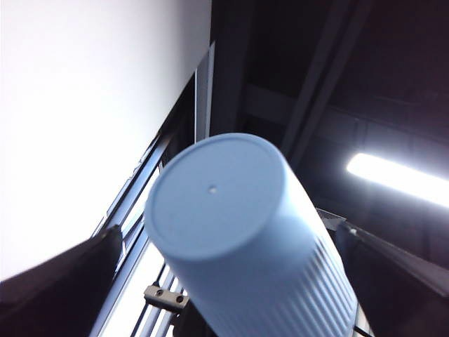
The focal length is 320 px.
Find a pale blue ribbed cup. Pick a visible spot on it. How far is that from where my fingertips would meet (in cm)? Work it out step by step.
Where the fingertips would meet: at (229, 233), depth: about 13.3 cm
Pale blue ribbed cup: at (231, 210), depth: about 10.2 cm
Forward = object depth - fingertip depth = 10.2 - 13.3 = -3.1 cm
Right of the fingertips: about 0.1 cm
Down from the fingertips: about -1.3 cm
Straight-line distance = sqrt(forward^2 + right^2 + down^2) = sqrt((-3.1)^2 + 0.1^2 + (-1.3)^2) = 3.4 cm
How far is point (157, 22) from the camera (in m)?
1.198
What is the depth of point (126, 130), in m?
1.267
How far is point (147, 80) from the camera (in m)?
1.288
